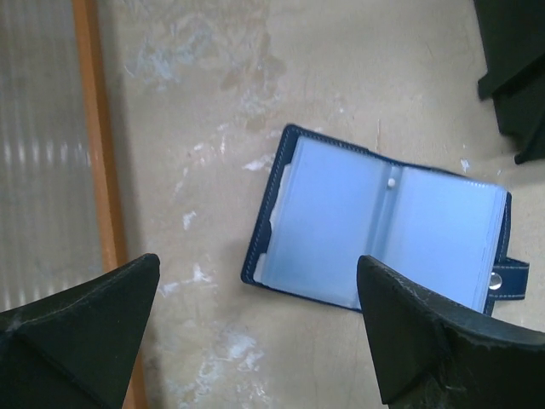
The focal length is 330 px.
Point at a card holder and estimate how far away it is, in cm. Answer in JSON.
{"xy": [375, 187], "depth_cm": 21.4}
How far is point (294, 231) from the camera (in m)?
0.20
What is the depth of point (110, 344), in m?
0.10
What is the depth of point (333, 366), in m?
0.21
